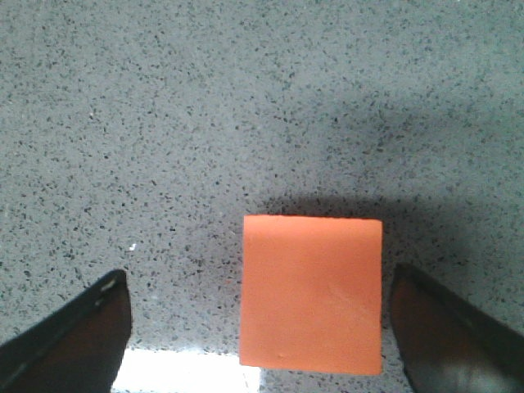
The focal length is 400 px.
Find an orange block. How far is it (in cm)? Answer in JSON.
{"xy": [312, 284], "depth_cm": 16.9}
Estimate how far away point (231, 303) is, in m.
0.227
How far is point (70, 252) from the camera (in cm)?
23.7
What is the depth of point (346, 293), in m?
0.167
